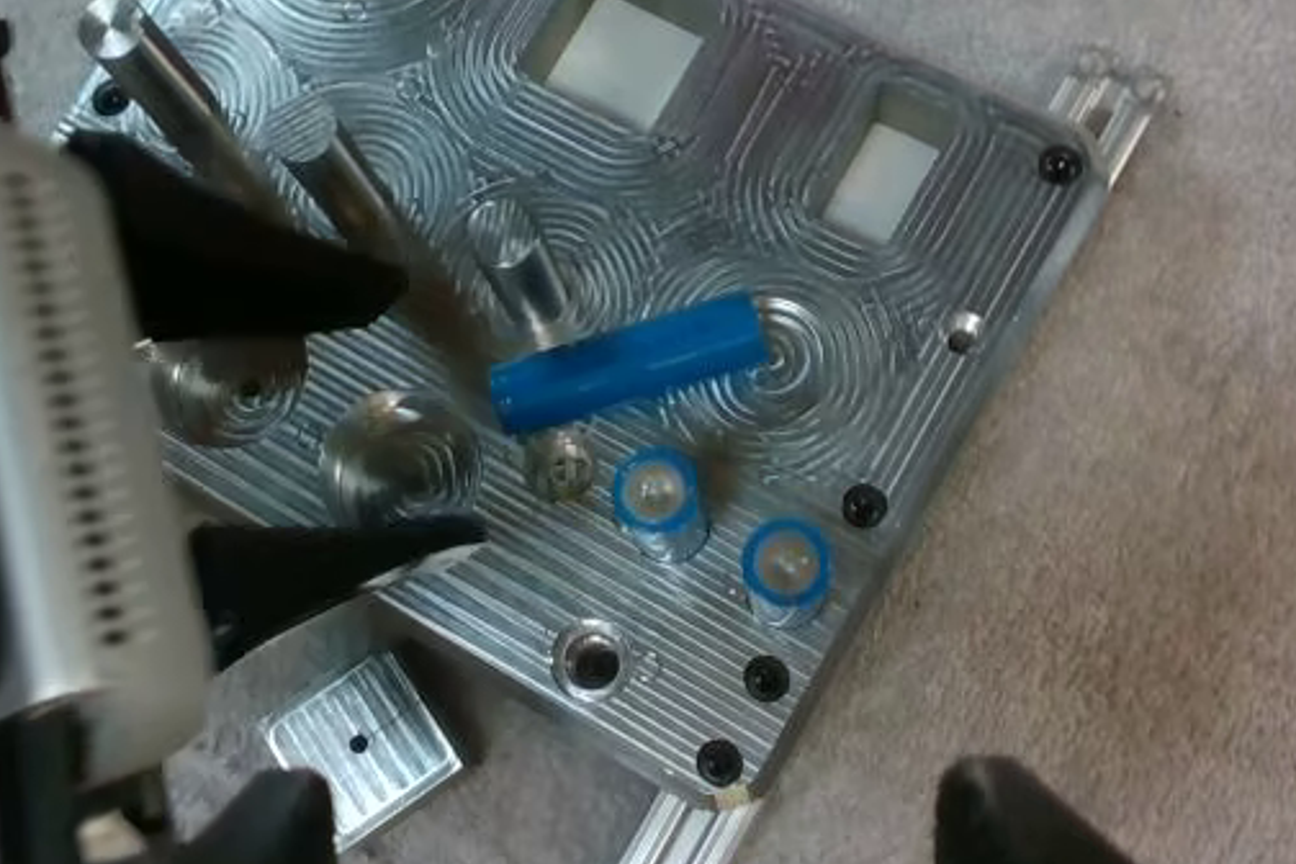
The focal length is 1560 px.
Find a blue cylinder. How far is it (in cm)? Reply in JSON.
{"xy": [551, 389], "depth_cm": 36.3}
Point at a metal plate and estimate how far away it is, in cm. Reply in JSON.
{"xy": [690, 209], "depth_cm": 38.6}
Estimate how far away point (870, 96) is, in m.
0.387
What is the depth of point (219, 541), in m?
0.270
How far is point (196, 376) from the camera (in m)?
0.397
